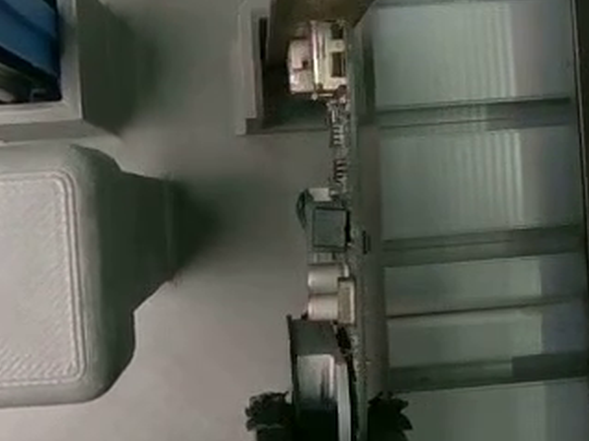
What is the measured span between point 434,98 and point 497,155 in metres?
0.026

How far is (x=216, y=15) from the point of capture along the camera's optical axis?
215 millimetres

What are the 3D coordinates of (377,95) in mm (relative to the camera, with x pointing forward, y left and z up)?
(223, -25, 38)

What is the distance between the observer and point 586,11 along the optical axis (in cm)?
20.7

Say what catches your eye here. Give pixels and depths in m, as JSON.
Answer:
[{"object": "card", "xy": [327, 299], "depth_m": 0.147}]

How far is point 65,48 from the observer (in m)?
0.175

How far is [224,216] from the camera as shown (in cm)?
21.7

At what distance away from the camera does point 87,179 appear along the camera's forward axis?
78 millimetres

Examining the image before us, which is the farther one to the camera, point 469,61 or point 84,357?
point 469,61

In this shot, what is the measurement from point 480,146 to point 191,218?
91 millimetres

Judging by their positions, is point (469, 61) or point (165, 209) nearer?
point (165, 209)

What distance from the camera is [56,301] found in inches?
2.99

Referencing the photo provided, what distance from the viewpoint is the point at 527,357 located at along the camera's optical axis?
0.745 ft

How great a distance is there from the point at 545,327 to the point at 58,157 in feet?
0.609

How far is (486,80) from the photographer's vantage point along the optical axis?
223 mm

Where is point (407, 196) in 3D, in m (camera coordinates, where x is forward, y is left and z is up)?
(0.224, -0.034, 0.007)

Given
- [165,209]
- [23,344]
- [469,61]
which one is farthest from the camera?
[469,61]

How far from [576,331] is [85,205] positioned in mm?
188
